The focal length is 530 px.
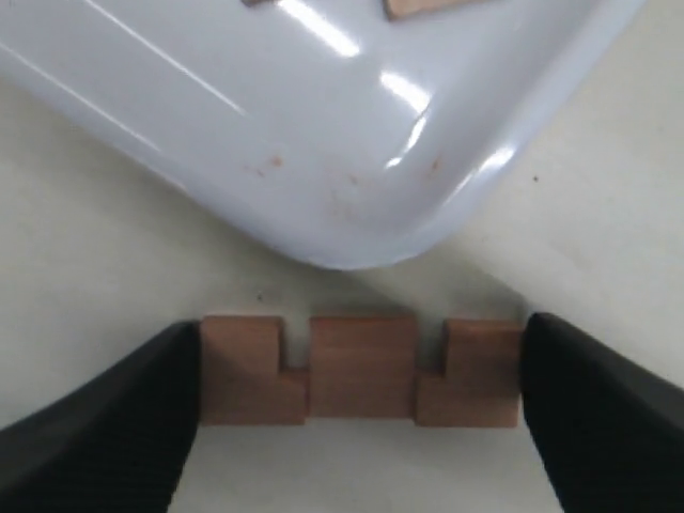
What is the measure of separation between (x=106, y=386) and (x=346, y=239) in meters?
0.05

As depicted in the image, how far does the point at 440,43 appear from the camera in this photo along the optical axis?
4.32 inches

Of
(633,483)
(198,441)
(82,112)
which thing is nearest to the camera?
(633,483)

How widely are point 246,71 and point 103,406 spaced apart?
68 mm

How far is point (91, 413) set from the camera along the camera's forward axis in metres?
0.08

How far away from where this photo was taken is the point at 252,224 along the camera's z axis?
11.2cm

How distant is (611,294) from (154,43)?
4.58 inches

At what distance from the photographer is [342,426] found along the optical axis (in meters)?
0.13

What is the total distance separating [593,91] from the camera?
115 mm

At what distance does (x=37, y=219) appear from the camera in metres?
0.12

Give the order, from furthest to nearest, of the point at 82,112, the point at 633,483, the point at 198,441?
the point at 198,441, the point at 82,112, the point at 633,483

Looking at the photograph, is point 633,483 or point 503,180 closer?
point 633,483

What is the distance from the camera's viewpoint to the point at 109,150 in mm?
114

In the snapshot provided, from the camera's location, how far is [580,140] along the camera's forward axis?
11.7 centimetres

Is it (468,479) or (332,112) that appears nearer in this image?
(332,112)

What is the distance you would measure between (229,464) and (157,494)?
0.120 feet

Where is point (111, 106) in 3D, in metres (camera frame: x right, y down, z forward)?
(-0.047, -0.026, 0.108)

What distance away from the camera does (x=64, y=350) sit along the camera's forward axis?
12.4 centimetres

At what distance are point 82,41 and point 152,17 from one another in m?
0.01

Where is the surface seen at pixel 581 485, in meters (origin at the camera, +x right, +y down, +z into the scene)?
(0.043, 0.045, 0.095)

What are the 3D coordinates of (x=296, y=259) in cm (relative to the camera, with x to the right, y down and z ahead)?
(-1.0, 0.5, 11.6)
